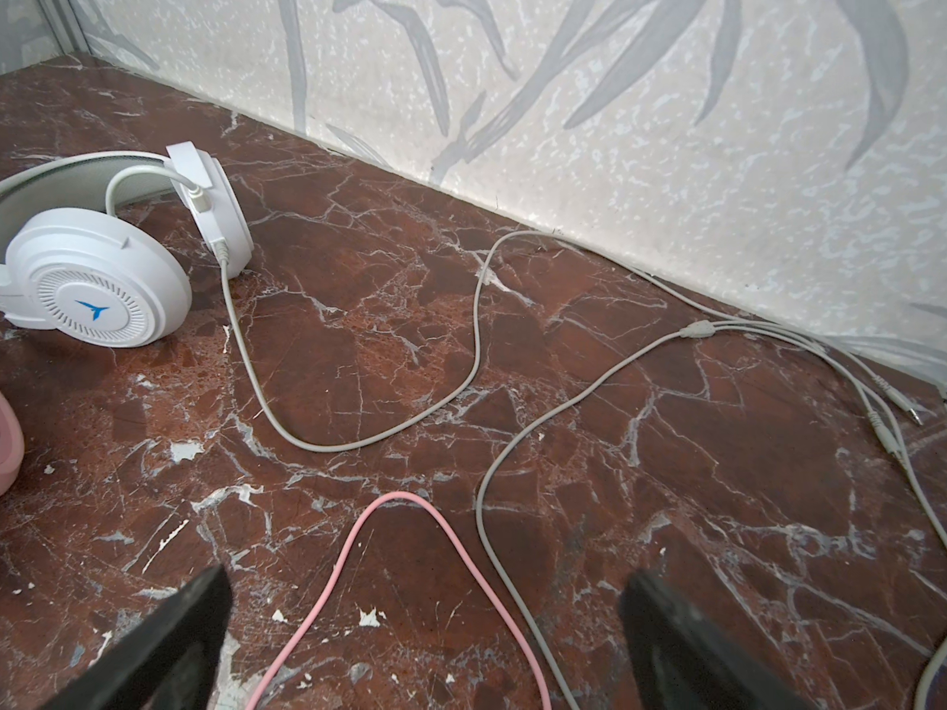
Q1. In a sideways sweep starting at the far right edge of the camera view, does the gripper line up with the white headphones at x=74, y=272 before or after its current spot?
A1. After

Q2. If a spotlight crossed the photo starting at the left edge, would it light the white headphones at x=74, y=272 before or after lighting the centre?
A2. Before

